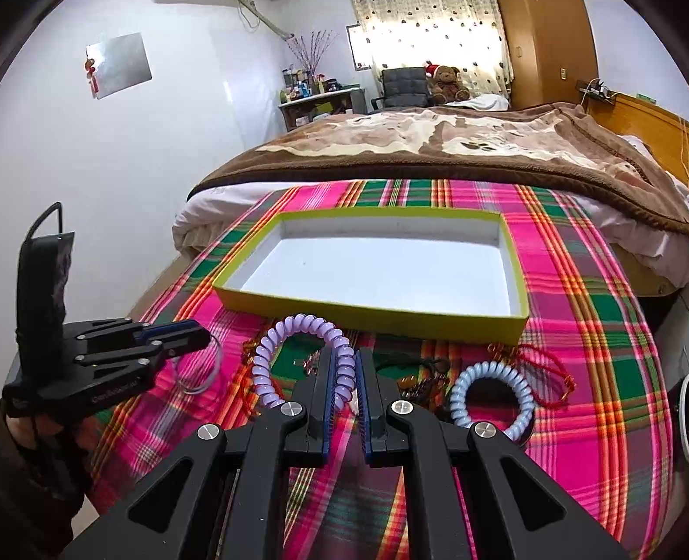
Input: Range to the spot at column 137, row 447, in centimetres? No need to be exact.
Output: 15 centimetres or so.
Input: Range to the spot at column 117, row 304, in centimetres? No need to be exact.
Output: 102 centimetres or so.
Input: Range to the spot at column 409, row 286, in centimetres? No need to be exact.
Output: 24 centimetres or so.
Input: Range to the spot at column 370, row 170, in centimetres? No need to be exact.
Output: 58 centimetres or so.
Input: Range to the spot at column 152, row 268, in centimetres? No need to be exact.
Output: 124 centimetres or so.
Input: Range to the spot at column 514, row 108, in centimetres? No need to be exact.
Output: 170 centimetres or so.
